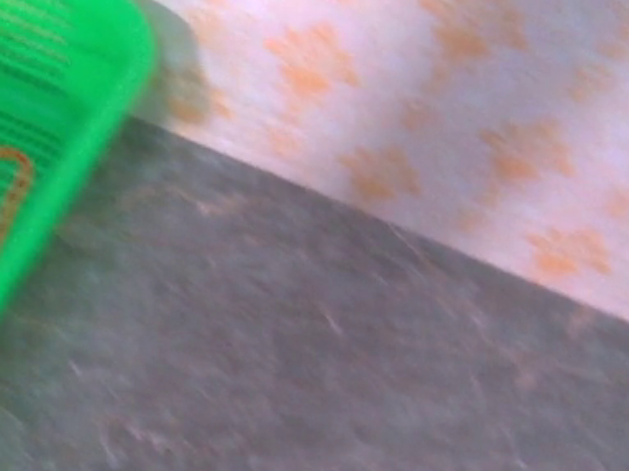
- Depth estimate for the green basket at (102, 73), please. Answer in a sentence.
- The depth is 40.4 cm.
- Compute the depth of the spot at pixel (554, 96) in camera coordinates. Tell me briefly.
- 38.9 cm or so.
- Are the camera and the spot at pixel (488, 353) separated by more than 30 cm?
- Yep.
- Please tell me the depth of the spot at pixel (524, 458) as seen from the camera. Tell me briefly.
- 40.7 cm.
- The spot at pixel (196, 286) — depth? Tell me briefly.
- Close to 40.1 cm.
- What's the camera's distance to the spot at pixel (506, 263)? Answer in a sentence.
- That's 49.2 cm.
